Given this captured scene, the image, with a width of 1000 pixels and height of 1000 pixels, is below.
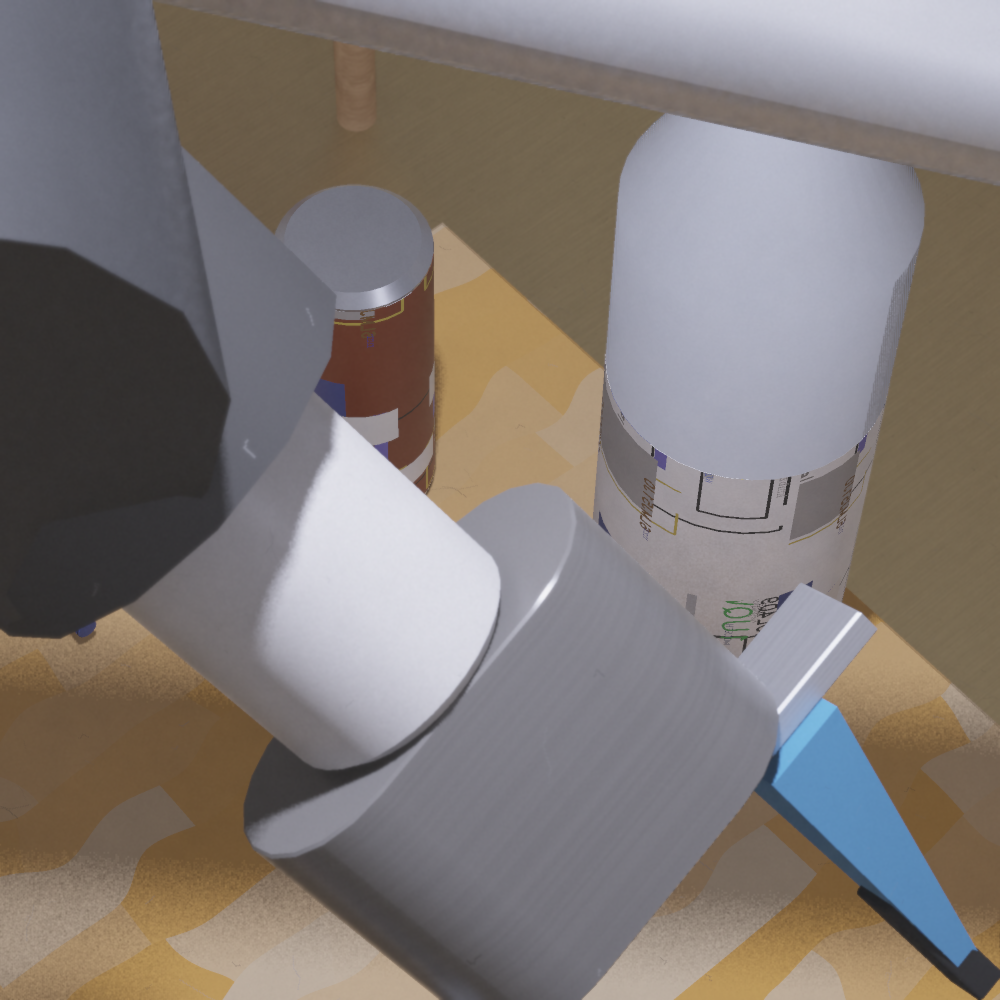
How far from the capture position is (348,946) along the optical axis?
944 millimetres

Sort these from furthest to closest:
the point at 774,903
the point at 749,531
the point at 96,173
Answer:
the point at 774,903
the point at 749,531
the point at 96,173

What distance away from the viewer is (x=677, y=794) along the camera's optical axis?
50.9 cm

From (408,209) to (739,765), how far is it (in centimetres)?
46.1

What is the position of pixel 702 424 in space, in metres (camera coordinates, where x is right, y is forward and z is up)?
(0.060, 0.845, 0.022)

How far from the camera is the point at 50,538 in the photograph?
43.8 centimetres

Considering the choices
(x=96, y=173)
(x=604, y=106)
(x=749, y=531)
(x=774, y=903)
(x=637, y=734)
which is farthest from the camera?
(x=604, y=106)

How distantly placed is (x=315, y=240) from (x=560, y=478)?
0.159m

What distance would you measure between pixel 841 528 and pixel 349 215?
192 mm

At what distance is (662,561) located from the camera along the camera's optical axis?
913mm

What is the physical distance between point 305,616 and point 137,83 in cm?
9.5

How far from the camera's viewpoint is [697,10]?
532mm

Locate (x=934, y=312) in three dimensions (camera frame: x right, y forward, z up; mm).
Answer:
(291, 1921, 126)

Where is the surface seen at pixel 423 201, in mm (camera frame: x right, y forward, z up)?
(-52, 1968, 205)

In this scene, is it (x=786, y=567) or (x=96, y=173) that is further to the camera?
(x=786, y=567)

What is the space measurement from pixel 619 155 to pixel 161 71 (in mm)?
1558

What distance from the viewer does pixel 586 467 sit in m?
1.053

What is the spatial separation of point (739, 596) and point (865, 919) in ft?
0.402

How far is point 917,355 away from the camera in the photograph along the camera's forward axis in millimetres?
1901

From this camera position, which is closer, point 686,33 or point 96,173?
point 96,173

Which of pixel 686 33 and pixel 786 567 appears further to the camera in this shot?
pixel 786 567

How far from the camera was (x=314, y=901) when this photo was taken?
0.953m

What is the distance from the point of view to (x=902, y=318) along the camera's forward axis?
0.842 meters
